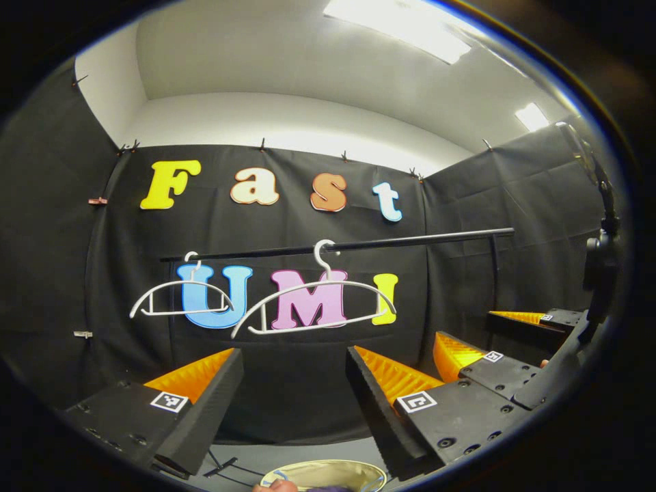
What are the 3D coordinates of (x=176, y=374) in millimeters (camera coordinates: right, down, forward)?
(-88, 90, 87)

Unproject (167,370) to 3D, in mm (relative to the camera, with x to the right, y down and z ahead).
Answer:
(-699, 654, 634)

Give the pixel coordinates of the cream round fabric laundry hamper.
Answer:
(329, 471)

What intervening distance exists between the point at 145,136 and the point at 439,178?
2538mm

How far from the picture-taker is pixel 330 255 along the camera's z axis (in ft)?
3.544

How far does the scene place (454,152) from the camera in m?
2.593

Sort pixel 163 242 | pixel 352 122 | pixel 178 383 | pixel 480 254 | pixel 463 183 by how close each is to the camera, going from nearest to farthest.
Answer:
pixel 178 383 < pixel 163 242 < pixel 480 254 < pixel 463 183 < pixel 352 122

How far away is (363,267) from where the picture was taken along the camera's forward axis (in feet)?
3.700

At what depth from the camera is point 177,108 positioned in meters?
1.403

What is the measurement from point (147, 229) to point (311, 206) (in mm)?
852

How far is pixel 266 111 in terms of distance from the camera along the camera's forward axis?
5.666ft

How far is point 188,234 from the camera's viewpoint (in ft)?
2.781

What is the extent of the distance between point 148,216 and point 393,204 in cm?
142.8

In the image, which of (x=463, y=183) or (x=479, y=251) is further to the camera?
(x=463, y=183)

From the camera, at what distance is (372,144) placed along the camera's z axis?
198.4cm

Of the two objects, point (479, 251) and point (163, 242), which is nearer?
point (163, 242)

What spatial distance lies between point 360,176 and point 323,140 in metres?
0.776

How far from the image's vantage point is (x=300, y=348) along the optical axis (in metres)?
0.857

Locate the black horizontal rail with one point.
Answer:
[418,238]
